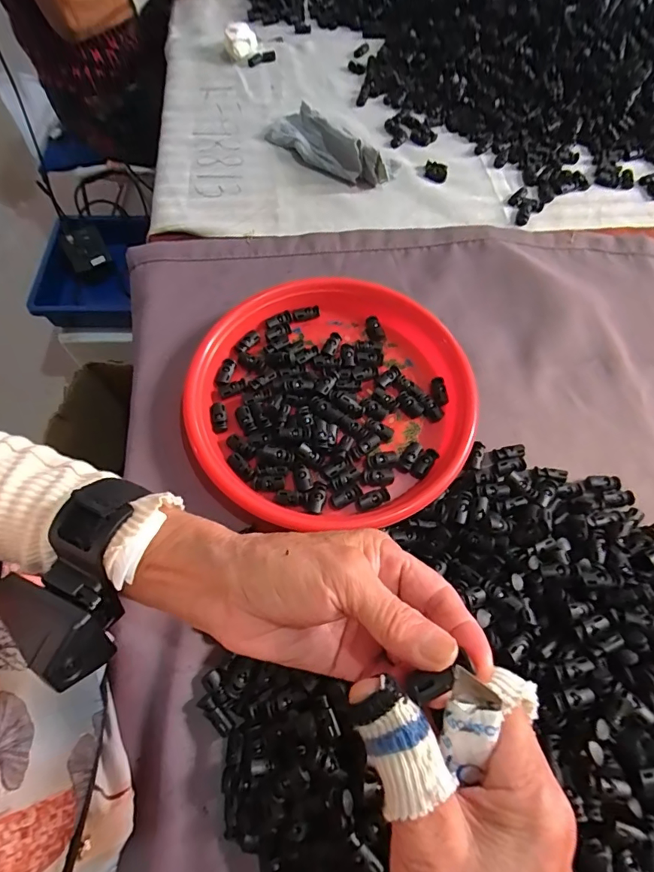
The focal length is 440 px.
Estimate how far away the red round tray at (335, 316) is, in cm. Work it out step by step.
Endpoints: (181, 403), (478, 403)
Physical span ~ 27.5 cm
Apparent span = 478 - 181 = 297 px
Distance from the camera = focal length * physical span / apparent span = 440 * 27.5 / 297 = 40.7 cm
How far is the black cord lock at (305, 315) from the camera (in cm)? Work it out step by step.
Endpoints: (291, 316), (319, 311)
Physical span ~ 2.9 cm
Apparent span = sqrt((319 - 291)**2 + (316 - 311)**2) = 28 px
Distance from the camera = focal length * physical span / apparent span = 440 * 2.9 / 28 = 45.6 cm
